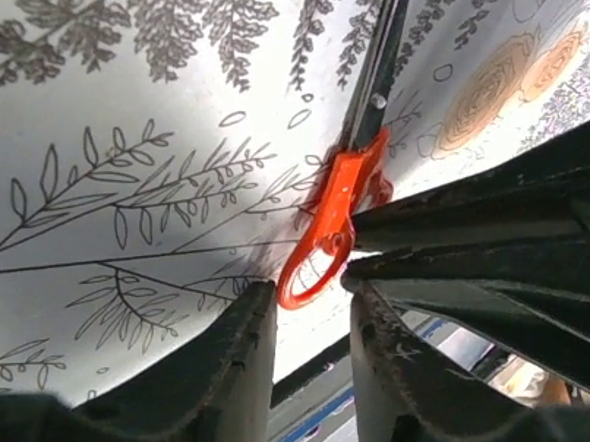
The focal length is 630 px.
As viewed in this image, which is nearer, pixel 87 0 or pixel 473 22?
pixel 87 0

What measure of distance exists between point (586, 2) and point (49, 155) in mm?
158

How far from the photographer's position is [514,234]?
0.476 ft

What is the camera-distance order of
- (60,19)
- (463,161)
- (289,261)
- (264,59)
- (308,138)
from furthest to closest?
(463,161), (289,261), (308,138), (264,59), (60,19)

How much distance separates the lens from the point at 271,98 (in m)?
0.100

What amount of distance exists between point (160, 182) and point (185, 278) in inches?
1.24

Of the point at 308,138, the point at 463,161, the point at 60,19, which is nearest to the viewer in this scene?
the point at 60,19

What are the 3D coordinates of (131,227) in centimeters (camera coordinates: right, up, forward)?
(-2.5, -0.1, 9.7)

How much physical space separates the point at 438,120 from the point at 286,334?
0.079 meters

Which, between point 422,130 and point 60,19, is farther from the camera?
point 422,130

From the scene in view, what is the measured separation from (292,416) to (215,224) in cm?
17.9

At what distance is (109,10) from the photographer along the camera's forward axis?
6.7 centimetres

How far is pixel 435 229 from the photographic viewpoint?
0.483 feet

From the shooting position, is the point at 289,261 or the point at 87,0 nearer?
the point at 87,0

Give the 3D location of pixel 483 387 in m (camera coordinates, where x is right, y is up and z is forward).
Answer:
(0.025, -0.022, 0.082)

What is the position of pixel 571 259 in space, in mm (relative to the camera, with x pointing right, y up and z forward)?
(53, -7, 118)

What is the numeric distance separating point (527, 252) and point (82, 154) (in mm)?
87

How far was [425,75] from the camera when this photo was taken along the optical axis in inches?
5.27

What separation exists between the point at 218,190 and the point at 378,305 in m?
0.038

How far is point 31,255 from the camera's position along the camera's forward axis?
0.086 metres

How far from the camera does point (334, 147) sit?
12.7cm

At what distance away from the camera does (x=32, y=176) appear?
0.076 m

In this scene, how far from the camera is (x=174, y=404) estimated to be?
2.96 inches
